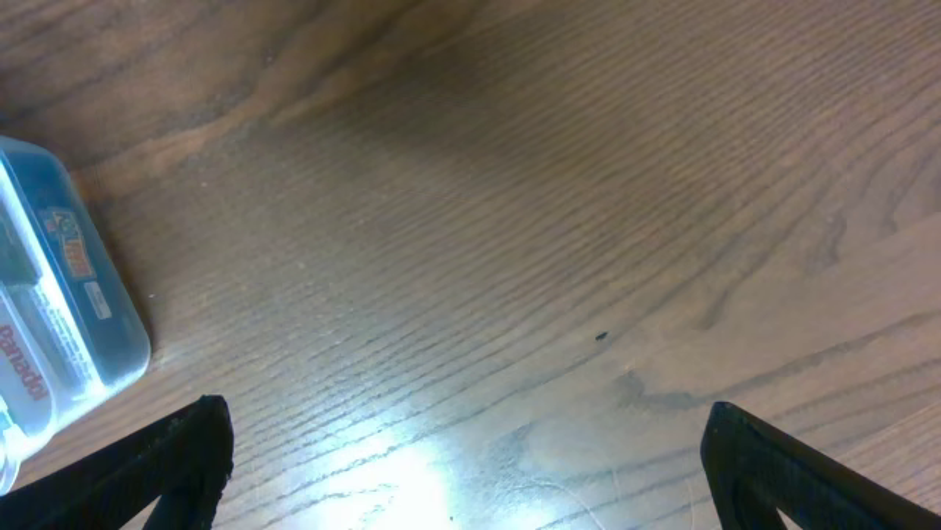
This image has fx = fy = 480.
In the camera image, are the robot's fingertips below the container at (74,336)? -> Yes.
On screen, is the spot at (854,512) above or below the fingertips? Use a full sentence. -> The spot at (854,512) appears below the fingertips in the camera image.
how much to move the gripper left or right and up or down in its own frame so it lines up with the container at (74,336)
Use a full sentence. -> The alignment correction needed for the container at (74,336) in the gripper's frame is 15.3cm to the left and 3.1cm down.
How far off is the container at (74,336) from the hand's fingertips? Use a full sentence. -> The container at (74,336) lies roughly 17.6cm from the fingertips.
